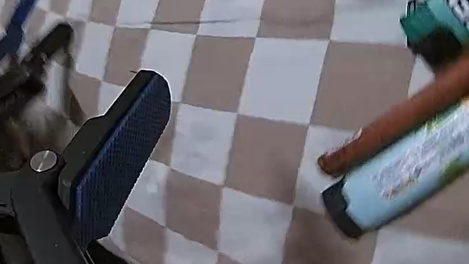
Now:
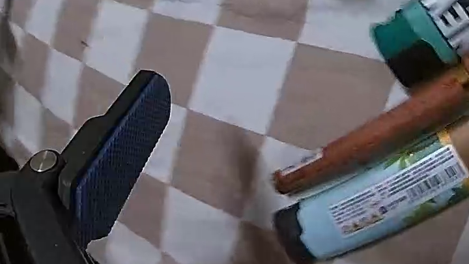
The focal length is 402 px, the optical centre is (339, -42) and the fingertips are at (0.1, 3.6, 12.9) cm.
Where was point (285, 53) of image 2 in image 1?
[320, 51]
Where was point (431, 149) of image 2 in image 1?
[454, 113]
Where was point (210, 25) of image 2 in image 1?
[251, 37]
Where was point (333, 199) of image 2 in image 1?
[373, 170]
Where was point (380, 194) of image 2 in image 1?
[413, 158]
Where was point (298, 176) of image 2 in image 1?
[340, 156]
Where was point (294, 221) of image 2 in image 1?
[339, 196]
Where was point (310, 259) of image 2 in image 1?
[358, 230]
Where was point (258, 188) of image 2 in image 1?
[305, 173]
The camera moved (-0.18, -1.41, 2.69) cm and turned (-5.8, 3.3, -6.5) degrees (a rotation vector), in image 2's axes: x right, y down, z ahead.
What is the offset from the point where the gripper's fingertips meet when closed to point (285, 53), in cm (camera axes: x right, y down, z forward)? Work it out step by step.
Same point in image 1: (320, 51)
Lens distortion: small
Corrected for the turn = (320, 51) rotated by (5.8, -3.3, 6.5) degrees = (289, 5)
Parallax in y = 5 - 53 = -48 px
Pixels from centre = 5 - (-42) = 47 px
Depth = (focal length * move down - pixels from centre * move ahead) / parallax = (402 * (-1.41) - 47 * 2.69) / (-48) = (-566.82 - 126.43) / (-48) = -693.25 / (-48) = 14.4 cm
Right of the camera = (x - centre x) * depth / focal length = (285 - 339) * 14.4 / 402 = -1.9 cm
Down from the camera = (y - centre y) * depth / focal length = (53 - (-42)) * 14.4 / 402 = 3.4 cm
Offset = (right, down, depth) - fingertips = (-1.9, 3.4, 14.4) - (0.1, 3.6, 12.9) = (-2.0, -0.2, 1.5) cm
Would the fingertips close on that exact spot? maybe
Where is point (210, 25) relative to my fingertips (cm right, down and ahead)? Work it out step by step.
Same point in image 1: (251, 37)
Lens distortion: small
Corrected for the turn = (251, 37) rotated by (5.8, -3.3, 6.5) degrees = (222, -15)
Parallax in y = -15 - 25 = -40 px
Pixels from centre = -15 - (-42) = 27 px
Depth = (focal length * move down - pixels from centre * move ahead) / parallax = (402 * (-1.41) - 27 * 2.69) / (-40) = (-566.82 - 72.63) / (-40) = -639.45 / (-40) = 16.0 cm
Right of the camera ≈ -5.4 cm
Down from the camera ≈ 2.8 cm
Offset = (right, down, depth) - fingertips = (-5.4, 2.8, 16.0) - (0.1, 3.6, 12.9) = (-5.5, -0.8, 3.1) cm
Would the fingertips close on that exact spot? no
